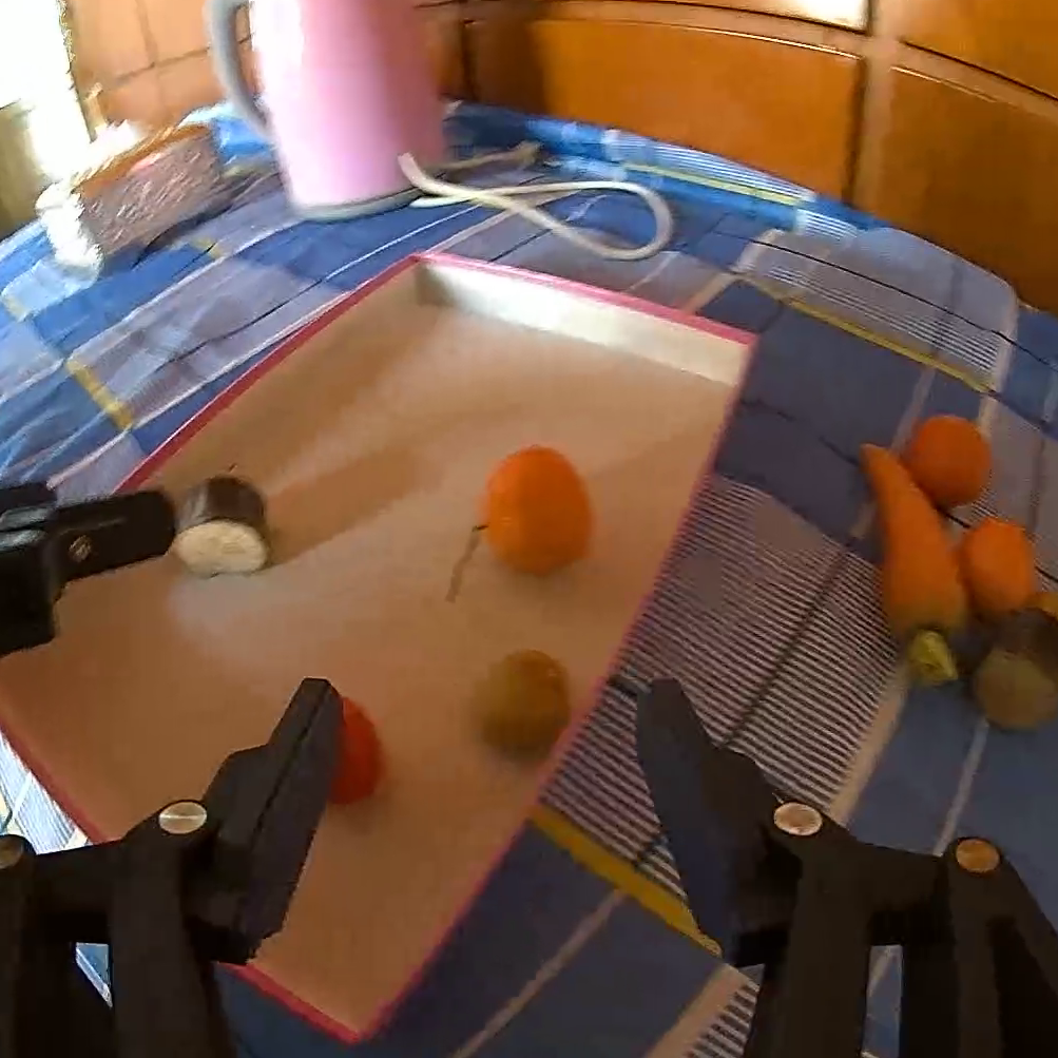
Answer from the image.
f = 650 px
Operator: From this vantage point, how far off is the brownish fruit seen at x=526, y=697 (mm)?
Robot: Depth: 170 millimeters.
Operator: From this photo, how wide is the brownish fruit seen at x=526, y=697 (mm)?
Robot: 26 millimeters wide.
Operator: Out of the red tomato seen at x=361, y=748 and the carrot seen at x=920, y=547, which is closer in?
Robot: Pretty sure it's the red tomato.
